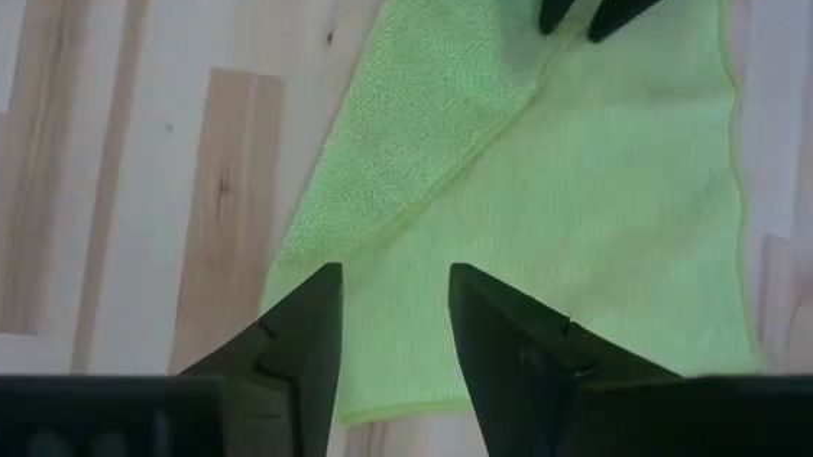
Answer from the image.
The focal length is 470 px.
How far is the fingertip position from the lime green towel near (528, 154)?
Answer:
~0.178m.
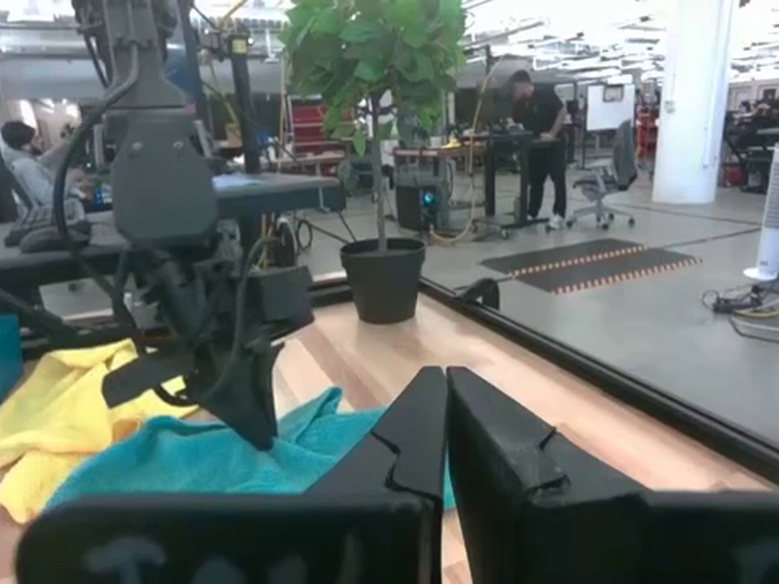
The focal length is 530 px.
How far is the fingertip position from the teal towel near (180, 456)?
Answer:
~0.379m.
